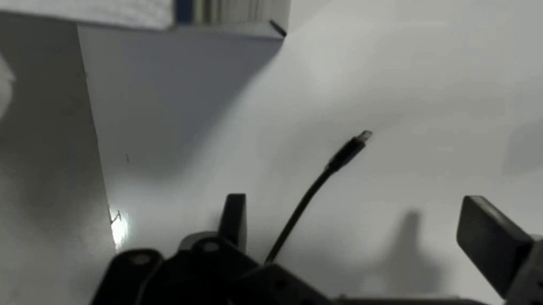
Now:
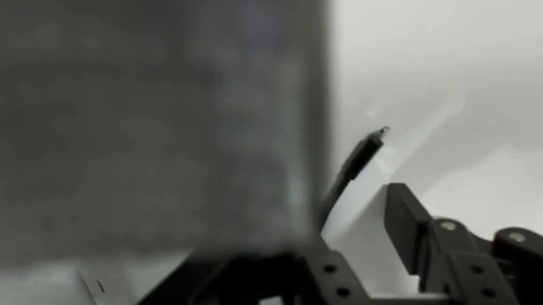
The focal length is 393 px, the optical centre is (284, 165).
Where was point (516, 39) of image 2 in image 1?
[500, 83]
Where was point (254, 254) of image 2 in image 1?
on the gripper
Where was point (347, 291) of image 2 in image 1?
on the gripper
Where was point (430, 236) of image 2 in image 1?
on the gripper
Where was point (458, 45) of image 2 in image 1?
[447, 78]
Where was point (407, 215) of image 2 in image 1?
on the gripper
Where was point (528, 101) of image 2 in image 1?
[507, 140]
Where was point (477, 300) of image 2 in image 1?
on the gripper
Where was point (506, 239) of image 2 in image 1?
on the gripper
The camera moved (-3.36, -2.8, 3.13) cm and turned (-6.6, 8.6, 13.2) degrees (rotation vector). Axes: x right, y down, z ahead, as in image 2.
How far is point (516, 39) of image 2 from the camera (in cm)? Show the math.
In image 1: (500, 83)
Lens distortion: small
Without the rotation = (500, 83) rotated by (6.6, -8.6, -13.2) degrees = (407, 2)
Disparity in x = 407 − 516 = -109 px
Pixels from centre = 407 − 284 = 123 px
Depth = (focal length × move right − pixels from centre × move ahead) / disparity = (393 × (-3.36) − 123 × 3.13) / (-109) = (-1320.48 − 384.99) / (-109) = -1705.47 / (-109) = 15.6 cm
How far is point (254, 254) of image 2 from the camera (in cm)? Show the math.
In image 1: it moves with the camera, so can't triangulate
Depth by eye ≈ 11.8 cm
